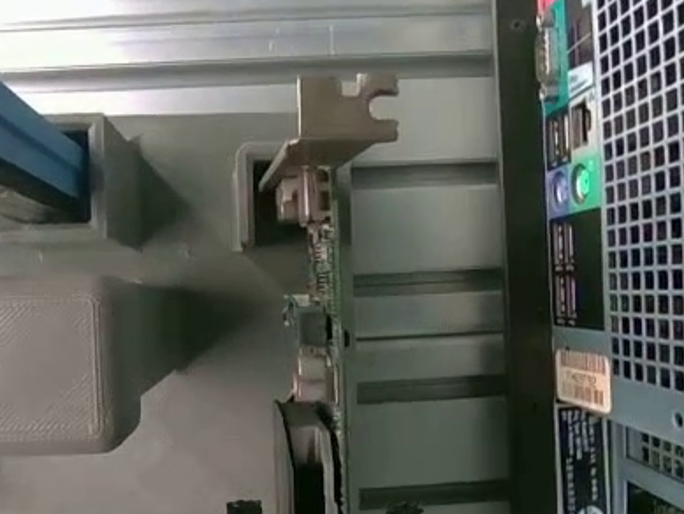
How far does the camera sit from pixel x=465, y=0 in cm? Reply in plain English.
That's 26.6 centimeters.
How distant is pixel x=660, y=238 from pixel x=153, y=477 in cm? Reply in plain English.
Close to 18.2 centimeters.
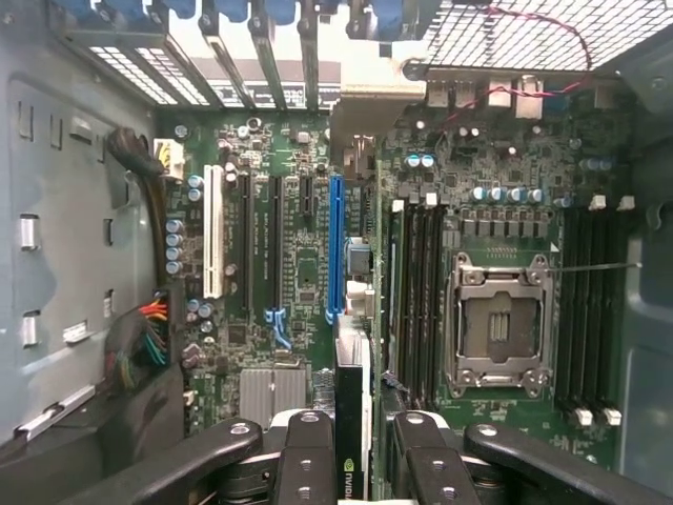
How far does the camera sit from pixel x=198, y=265 in cm? Reply in plain English.
That's 28.1 centimeters.
How distant is pixel x=627, y=341 from pixel x=595, y=383 in cm? Reply in plain English.
Close to 3.7 centimeters.
